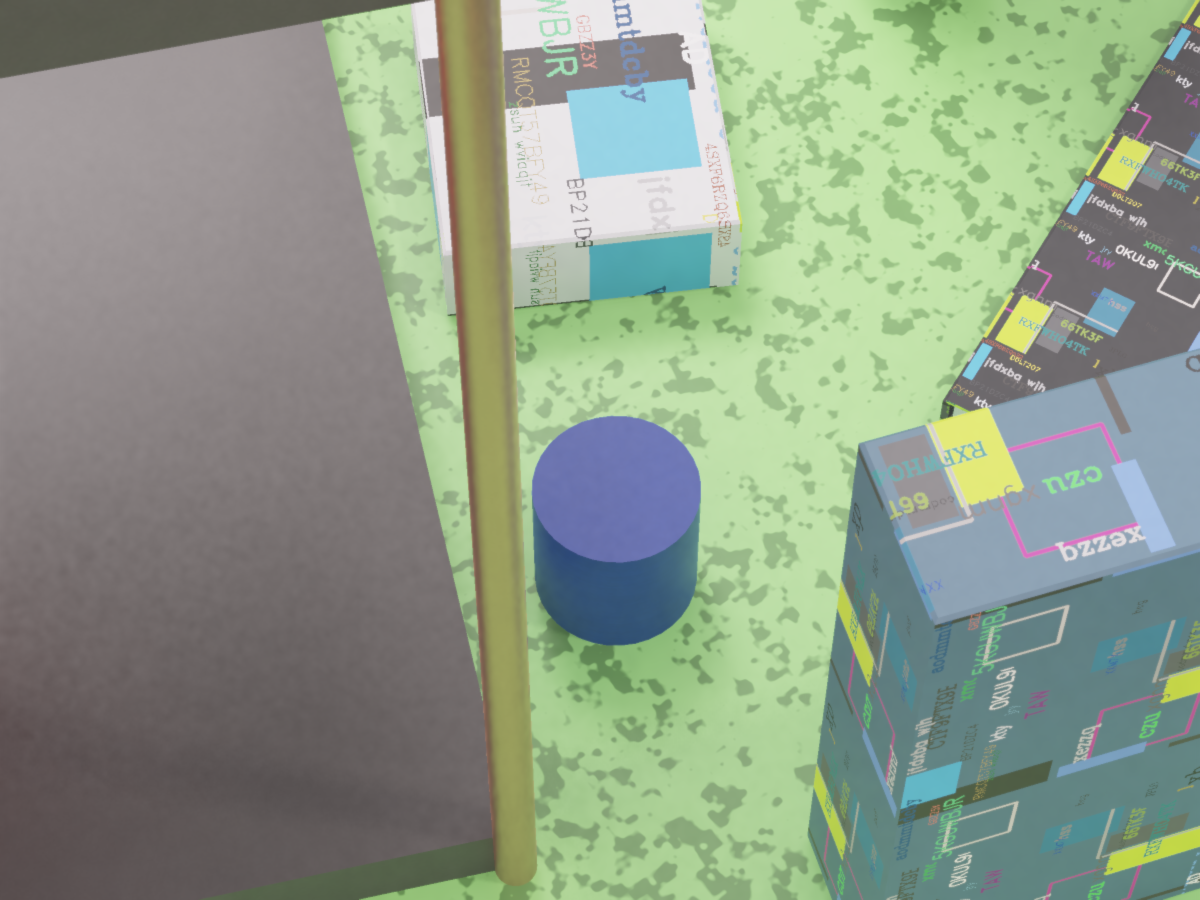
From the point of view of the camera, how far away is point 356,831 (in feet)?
2.342

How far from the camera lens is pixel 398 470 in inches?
29.94

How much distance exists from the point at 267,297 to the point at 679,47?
0.120m

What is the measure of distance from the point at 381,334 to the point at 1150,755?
0.225 meters

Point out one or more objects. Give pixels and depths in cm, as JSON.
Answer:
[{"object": "cylinder", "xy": [616, 529], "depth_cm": 72.7}]

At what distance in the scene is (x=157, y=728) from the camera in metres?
0.726

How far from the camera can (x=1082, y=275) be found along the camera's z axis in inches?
31.18

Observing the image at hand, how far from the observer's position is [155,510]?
29.72 inches

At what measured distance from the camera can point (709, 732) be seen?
2.447 ft

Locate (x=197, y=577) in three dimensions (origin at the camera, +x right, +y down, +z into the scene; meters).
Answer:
(-0.092, 0.029, 0.746)

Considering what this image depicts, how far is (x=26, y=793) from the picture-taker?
0.718m

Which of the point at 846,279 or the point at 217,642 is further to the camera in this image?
the point at 846,279

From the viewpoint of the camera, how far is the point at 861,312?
804 mm

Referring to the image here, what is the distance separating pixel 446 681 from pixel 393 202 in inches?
5.72

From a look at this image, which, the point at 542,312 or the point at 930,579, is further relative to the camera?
the point at 542,312

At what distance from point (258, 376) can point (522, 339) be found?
0.068 meters

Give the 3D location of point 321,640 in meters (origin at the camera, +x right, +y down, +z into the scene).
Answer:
(-0.063, 0.043, 0.738)

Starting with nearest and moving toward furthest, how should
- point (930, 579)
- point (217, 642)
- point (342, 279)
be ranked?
point (930, 579), point (217, 642), point (342, 279)
